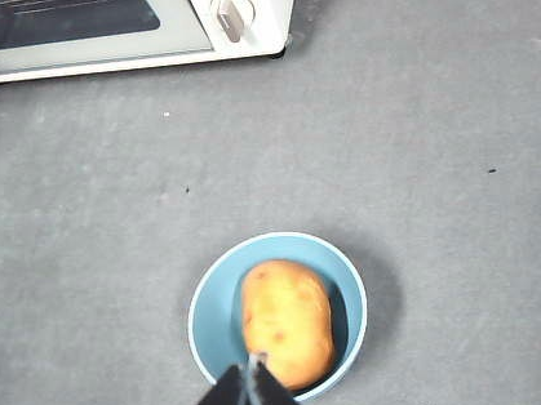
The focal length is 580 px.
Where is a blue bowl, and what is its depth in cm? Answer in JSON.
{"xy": [213, 325], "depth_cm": 41.5}
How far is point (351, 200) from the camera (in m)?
0.462
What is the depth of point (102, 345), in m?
0.474
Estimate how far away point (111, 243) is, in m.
0.515
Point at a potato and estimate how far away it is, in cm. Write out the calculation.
Pixel: (285, 305)
Opposite edges: (243, 328), (330, 320)
Span in pixels = √((330 − 243)² + (328 − 320)²) = 87 px
Real span ≈ 5.8 cm
Depth = focal length × real span / span in pixels = 580 × 5.8 / 87 = 38.7 cm
